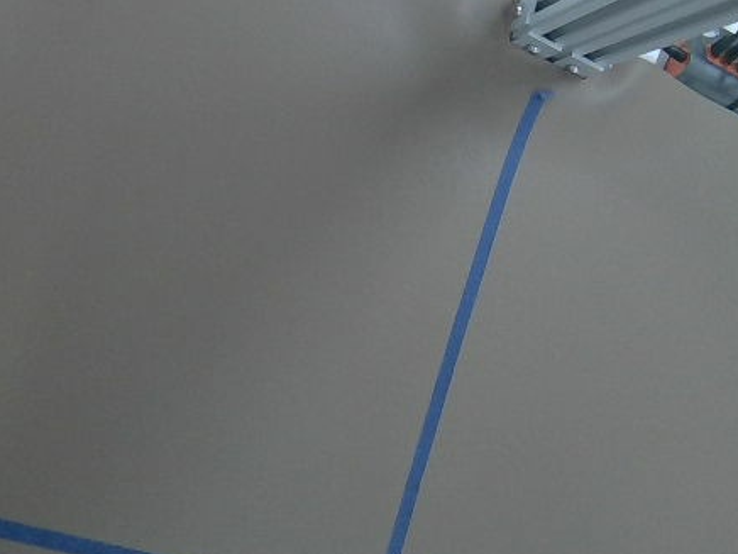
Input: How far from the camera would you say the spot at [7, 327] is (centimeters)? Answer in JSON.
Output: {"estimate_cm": 41.9}
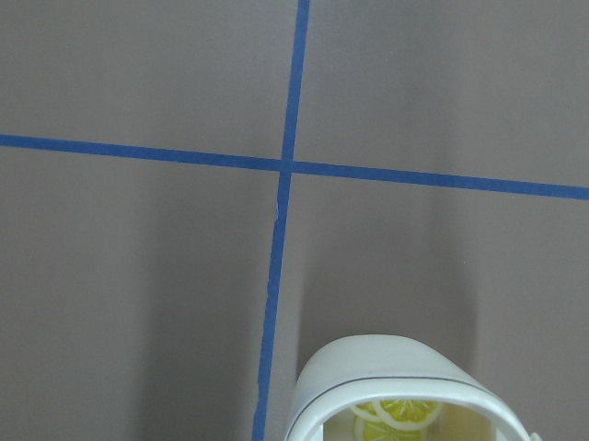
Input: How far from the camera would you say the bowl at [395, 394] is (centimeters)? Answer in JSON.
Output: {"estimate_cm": 21.4}
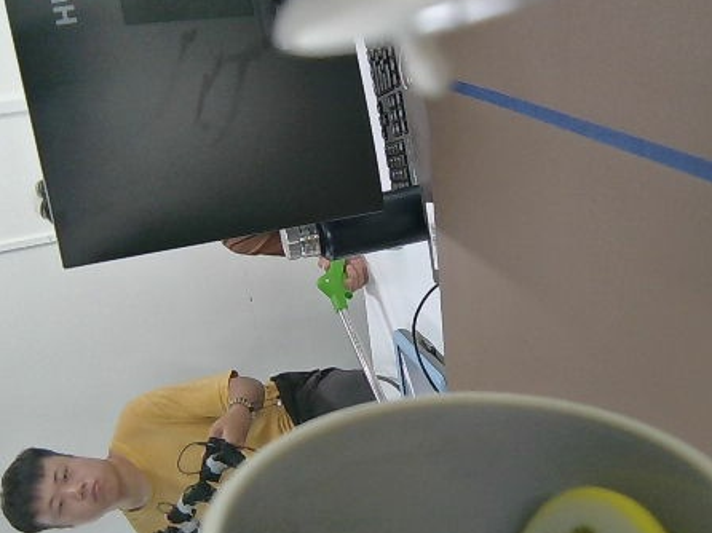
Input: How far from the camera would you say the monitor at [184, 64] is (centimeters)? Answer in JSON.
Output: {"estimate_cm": 71.9}
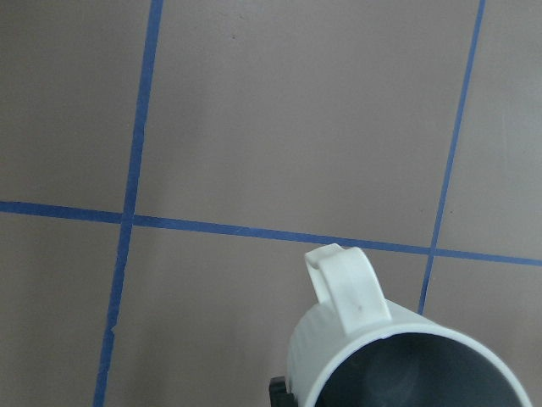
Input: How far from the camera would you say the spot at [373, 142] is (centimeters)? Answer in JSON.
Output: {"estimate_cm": 46.7}
